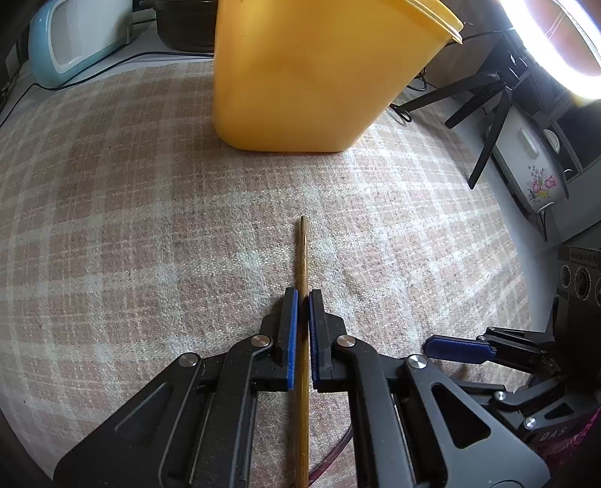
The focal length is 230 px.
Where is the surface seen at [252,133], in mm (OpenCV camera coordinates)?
(-31, -66, 134)

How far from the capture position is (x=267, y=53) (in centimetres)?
8.0

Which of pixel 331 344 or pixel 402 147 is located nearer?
pixel 331 344

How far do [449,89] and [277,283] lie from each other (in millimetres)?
305

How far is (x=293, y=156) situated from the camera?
164 millimetres

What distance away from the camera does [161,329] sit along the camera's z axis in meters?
0.10

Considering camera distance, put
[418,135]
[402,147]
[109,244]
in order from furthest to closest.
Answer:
1. [418,135]
2. [402,147]
3. [109,244]

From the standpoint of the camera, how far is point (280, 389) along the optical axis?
2.51 inches

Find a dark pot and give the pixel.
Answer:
(180, 23)

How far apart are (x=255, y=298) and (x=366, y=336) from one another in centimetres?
7.2

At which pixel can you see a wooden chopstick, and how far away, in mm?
[302,256], 136 mm

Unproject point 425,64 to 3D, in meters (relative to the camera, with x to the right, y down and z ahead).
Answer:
(0.076, -0.106, 0.096)

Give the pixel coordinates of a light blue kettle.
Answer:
(75, 42)

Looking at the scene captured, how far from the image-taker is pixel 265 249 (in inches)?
5.17

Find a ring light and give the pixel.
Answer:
(544,45)

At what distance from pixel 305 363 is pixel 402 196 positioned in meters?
0.16

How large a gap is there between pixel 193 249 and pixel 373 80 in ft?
0.46

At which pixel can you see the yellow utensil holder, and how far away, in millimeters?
[308, 74], 96 millimeters

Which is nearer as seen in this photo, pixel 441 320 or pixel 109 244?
pixel 109 244

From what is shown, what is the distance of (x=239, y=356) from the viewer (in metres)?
0.07

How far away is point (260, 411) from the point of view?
96 mm

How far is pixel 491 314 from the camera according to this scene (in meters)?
0.18

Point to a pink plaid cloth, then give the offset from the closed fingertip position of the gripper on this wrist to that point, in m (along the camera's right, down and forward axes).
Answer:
[113,225], offset (-0.111, -0.042, -0.027)
